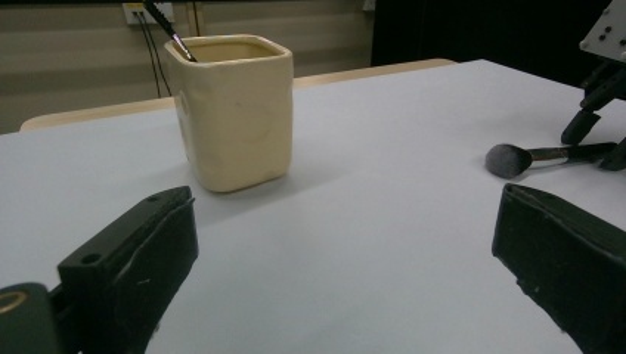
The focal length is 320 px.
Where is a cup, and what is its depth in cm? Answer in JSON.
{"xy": [234, 99], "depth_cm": 22.2}
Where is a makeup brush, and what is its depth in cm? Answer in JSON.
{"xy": [510, 160], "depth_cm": 30.1}
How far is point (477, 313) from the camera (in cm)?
18.8
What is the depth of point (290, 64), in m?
0.24
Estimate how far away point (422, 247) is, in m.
0.23
